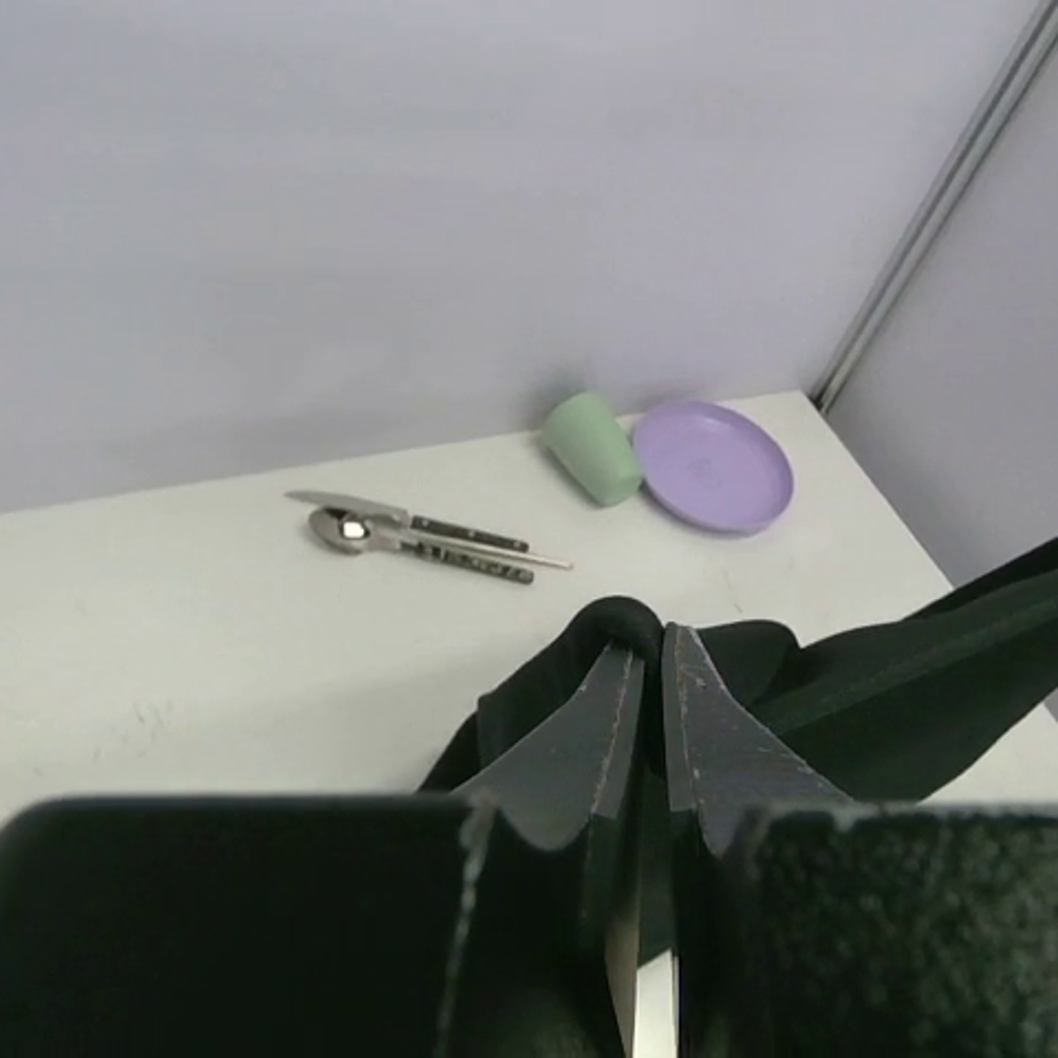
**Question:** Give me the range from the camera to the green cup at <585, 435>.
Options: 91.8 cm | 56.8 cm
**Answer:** 91.8 cm

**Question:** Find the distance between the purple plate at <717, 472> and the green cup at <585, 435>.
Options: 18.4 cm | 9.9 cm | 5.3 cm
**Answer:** 18.4 cm

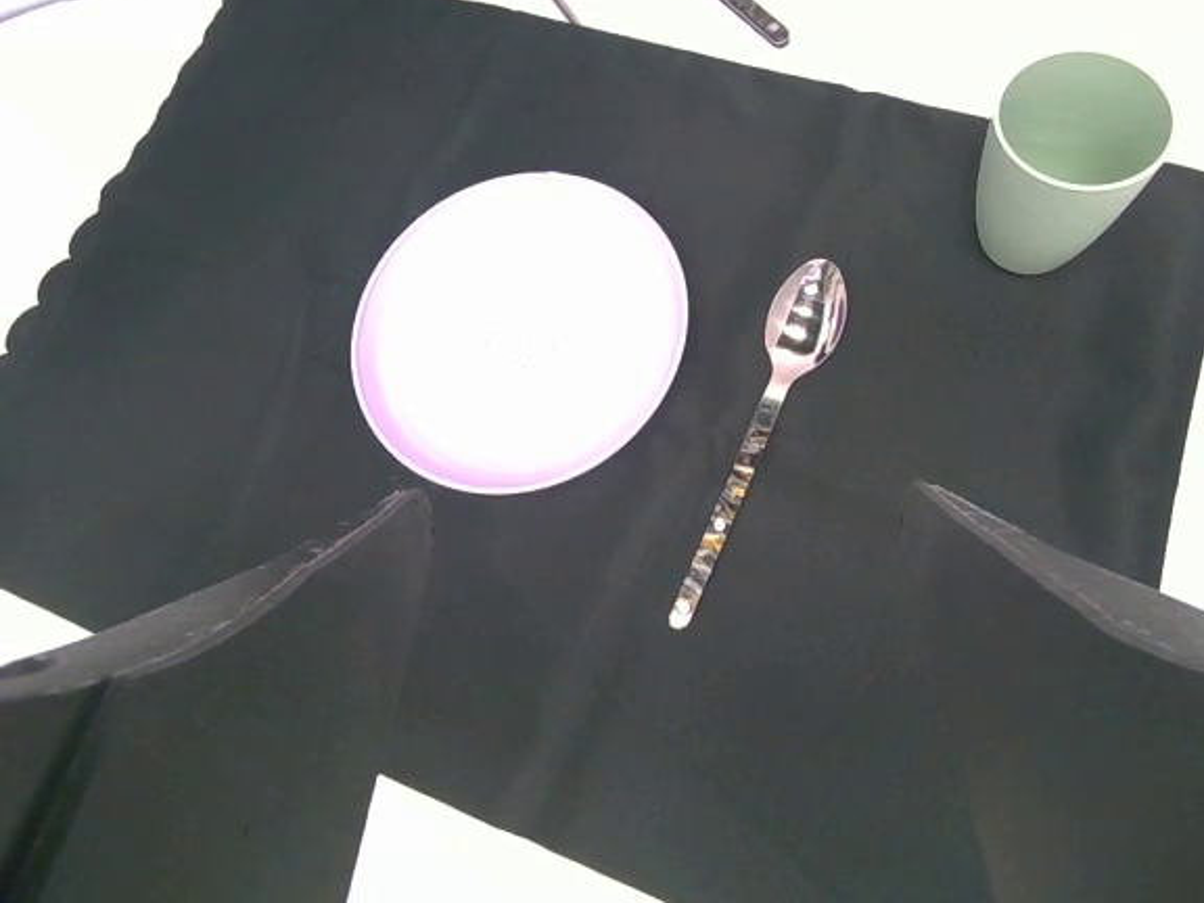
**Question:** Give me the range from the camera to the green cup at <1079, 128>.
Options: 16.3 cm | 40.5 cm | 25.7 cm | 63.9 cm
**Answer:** 40.5 cm

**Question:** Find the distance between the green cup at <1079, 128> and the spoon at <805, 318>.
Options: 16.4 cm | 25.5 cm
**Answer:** 16.4 cm

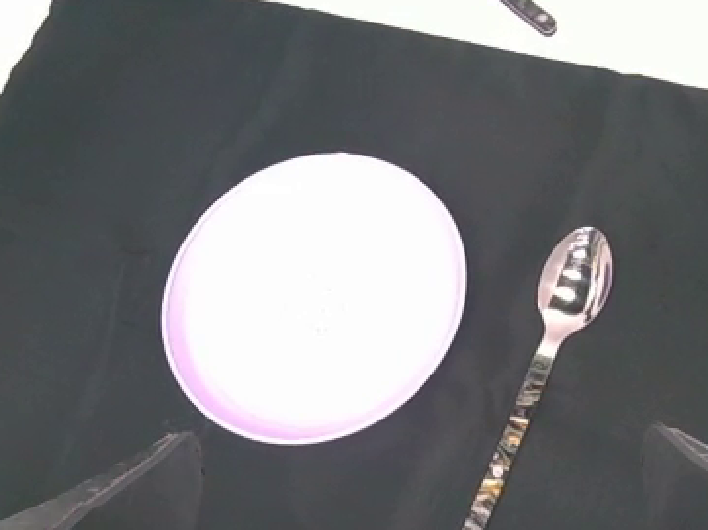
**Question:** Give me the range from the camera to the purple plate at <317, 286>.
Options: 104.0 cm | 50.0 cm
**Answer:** 50.0 cm

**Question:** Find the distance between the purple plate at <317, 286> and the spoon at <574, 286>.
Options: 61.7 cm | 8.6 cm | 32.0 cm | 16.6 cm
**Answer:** 16.6 cm

